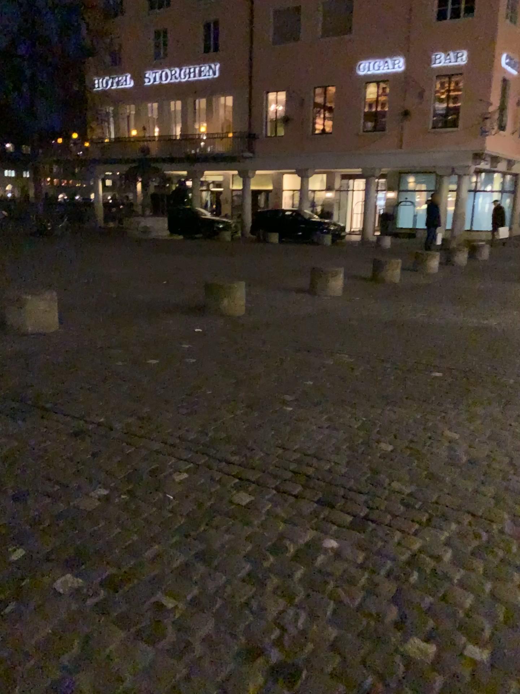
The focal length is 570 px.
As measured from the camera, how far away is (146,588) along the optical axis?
1.94 metres

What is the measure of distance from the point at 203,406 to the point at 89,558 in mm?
1667

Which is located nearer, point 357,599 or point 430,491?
point 357,599

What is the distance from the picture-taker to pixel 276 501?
251 centimetres

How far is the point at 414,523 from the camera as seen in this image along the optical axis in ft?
7.74

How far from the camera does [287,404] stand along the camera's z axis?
12.4 ft

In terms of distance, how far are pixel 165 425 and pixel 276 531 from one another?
1278 mm

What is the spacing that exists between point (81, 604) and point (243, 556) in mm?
584

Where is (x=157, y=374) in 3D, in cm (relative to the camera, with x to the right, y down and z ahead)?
(-78, 27, 442)

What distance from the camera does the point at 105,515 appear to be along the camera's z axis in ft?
7.83

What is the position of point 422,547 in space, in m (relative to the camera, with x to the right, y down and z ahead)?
(0.62, 0.79, 2.19)

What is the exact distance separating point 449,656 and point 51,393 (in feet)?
10.2

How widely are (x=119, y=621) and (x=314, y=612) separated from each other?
0.61m

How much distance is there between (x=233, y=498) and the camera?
2529 mm

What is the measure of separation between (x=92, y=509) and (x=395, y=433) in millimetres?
1735

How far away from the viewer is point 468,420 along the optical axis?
352 centimetres

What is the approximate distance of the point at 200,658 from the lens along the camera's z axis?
1.64 metres

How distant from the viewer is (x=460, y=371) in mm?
4555

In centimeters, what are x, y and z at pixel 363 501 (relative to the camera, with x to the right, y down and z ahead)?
(46, 71, 253)
